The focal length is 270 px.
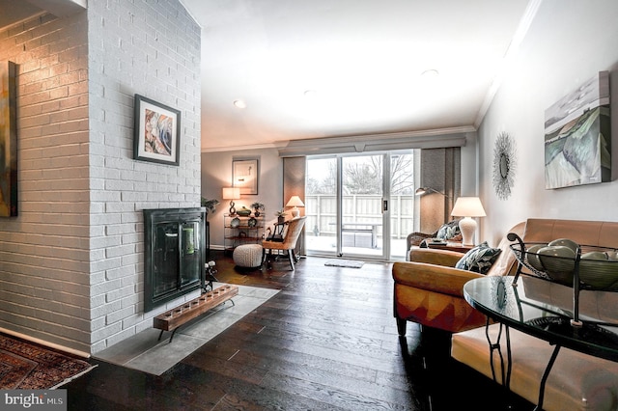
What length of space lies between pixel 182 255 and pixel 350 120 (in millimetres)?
3269

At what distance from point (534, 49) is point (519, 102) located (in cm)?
42

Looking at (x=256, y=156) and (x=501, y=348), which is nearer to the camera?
(x=501, y=348)

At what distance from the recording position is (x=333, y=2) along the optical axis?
2.23 meters

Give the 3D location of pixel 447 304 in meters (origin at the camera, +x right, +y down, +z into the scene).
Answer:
(0.95, 0.68, 1.83)

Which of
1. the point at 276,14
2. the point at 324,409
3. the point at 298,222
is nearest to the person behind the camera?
the point at 324,409

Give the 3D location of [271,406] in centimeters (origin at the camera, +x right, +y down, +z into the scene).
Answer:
(-20, 106, 140)

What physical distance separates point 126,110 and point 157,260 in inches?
50.2

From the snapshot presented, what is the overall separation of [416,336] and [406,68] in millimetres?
2793

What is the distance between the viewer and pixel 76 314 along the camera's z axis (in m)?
1.87

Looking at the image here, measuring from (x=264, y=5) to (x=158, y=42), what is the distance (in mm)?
992

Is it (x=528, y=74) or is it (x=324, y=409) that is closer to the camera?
(x=324, y=409)

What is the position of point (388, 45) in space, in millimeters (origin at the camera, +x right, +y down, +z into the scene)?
(802, -1609, 2670)

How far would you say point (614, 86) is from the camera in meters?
1.18

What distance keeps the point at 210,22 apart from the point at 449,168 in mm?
3988

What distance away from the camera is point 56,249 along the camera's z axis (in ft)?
6.36

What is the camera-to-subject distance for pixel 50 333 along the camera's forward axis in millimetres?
1968

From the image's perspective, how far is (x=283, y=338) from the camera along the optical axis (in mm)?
2119

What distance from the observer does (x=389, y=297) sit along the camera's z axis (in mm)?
3053

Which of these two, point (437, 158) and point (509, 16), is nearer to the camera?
point (509, 16)

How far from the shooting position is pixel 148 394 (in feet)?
4.89

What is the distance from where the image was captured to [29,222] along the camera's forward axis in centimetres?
205

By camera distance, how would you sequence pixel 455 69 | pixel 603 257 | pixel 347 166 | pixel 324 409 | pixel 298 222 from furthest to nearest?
pixel 347 166, pixel 298 222, pixel 455 69, pixel 324 409, pixel 603 257
